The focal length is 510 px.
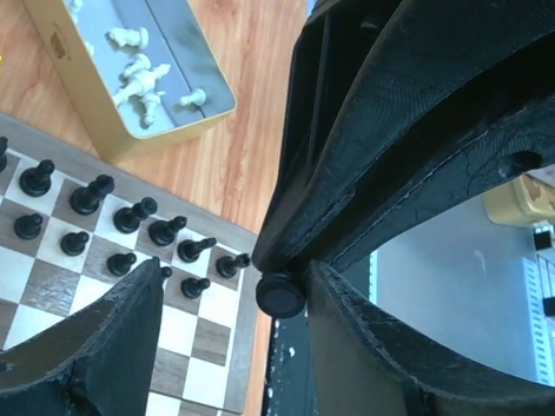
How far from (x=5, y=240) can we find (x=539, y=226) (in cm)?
80.2

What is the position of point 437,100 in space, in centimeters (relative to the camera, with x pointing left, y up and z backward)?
(-3.3, 2.2, -10.8)

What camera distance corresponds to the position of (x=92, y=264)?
33.1 cm

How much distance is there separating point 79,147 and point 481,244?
565mm

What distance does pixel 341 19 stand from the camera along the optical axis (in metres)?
0.139

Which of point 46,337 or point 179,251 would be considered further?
point 179,251

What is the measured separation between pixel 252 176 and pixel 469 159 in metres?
0.374

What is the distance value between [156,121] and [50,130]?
0.087 meters

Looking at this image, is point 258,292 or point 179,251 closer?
point 258,292

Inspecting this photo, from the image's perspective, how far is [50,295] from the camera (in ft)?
1.004

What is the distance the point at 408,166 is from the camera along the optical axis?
127 mm

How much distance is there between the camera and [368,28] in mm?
137

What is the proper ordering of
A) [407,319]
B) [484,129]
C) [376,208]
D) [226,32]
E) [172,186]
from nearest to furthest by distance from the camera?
[484,129] → [376,208] → [172,186] → [226,32] → [407,319]

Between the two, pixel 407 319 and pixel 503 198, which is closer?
pixel 407 319

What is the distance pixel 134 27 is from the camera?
0.440 m

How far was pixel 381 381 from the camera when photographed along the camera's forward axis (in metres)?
0.075

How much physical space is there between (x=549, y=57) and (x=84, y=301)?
294 mm

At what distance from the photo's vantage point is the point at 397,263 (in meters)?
0.589

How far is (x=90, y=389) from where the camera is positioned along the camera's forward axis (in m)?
0.070

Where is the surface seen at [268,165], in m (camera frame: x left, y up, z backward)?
(0.010, 0.042, -0.503)

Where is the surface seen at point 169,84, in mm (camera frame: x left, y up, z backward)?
(94, 107, -435)

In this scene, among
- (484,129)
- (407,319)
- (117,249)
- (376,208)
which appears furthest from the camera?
(407,319)

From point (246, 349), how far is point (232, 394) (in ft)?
0.117
